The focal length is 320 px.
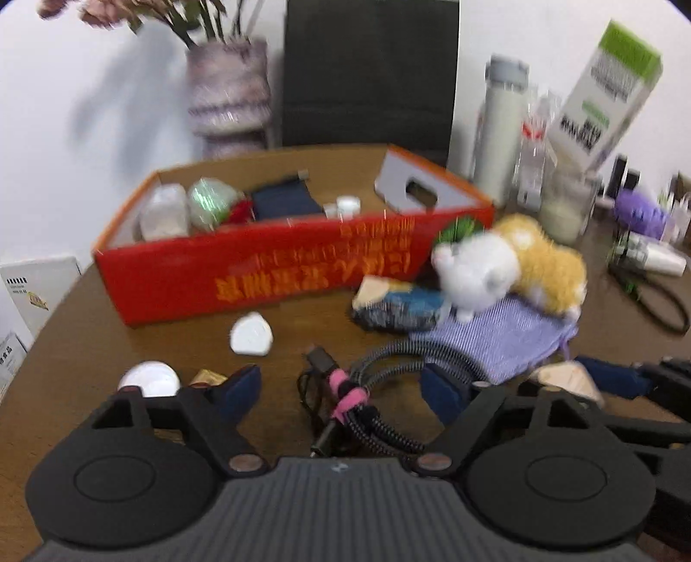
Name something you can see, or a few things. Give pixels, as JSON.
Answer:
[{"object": "braided cable", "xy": [367, 402]}]

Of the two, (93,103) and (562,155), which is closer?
(562,155)

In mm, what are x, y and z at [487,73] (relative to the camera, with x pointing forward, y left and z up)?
(361, -214, 317)

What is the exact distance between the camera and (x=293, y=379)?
0.191 meters

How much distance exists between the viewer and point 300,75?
14.68 inches

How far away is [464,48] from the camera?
43.4cm

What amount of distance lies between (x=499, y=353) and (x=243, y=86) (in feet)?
1.441

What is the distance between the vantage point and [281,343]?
0.703 feet

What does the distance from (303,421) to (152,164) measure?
0.591m

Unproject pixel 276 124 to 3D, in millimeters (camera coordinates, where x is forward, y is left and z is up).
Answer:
(489, 111, 279)

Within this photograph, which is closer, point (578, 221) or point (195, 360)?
point (195, 360)

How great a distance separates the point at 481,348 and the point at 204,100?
1.463ft

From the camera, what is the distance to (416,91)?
392 millimetres

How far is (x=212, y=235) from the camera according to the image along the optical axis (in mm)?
196

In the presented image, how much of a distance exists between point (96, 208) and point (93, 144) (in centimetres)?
14.9

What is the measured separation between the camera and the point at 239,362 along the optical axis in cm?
20.0

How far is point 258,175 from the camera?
1.278ft

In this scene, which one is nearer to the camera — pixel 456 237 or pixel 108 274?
pixel 108 274
